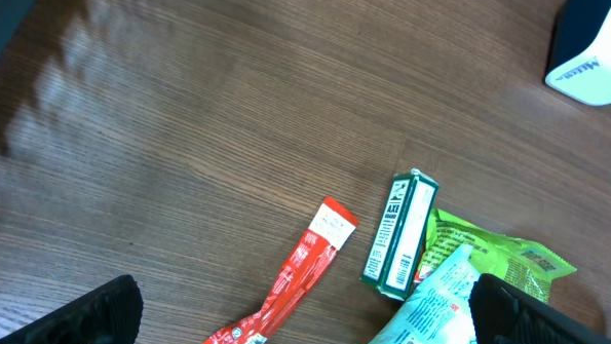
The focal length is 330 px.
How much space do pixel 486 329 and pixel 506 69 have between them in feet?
1.113

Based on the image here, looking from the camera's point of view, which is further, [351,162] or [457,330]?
[351,162]

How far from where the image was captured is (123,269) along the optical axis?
0.232 m

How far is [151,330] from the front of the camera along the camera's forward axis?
0.761ft

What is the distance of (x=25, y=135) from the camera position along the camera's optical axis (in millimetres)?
227

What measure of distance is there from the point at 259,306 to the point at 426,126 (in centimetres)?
21.5

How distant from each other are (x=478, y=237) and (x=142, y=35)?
1.017 ft

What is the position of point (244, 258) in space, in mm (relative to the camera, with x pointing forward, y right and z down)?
(254, -46, 66)

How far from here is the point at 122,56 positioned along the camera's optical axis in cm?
24.9

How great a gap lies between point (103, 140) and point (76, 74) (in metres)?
0.051

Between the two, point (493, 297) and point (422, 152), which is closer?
point (493, 297)

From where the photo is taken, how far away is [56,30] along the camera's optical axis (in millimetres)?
240

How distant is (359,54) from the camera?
0.301 m

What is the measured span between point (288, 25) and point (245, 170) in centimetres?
13.2

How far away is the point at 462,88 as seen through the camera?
32.7cm

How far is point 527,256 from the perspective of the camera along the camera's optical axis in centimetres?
28.4

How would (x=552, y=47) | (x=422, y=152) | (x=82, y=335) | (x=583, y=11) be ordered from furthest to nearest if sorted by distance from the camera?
(x=552, y=47)
(x=583, y=11)
(x=422, y=152)
(x=82, y=335)

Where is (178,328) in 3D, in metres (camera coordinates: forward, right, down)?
(0.236, -0.091, 0.112)

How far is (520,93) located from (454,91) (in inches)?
3.26

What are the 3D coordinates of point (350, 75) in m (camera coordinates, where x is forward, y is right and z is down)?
(0.296, 0.040, -0.086)

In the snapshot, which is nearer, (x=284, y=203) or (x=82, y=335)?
(x=82, y=335)

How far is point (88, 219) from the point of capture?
230mm

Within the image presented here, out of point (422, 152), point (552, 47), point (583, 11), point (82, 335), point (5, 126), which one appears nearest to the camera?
point (82, 335)
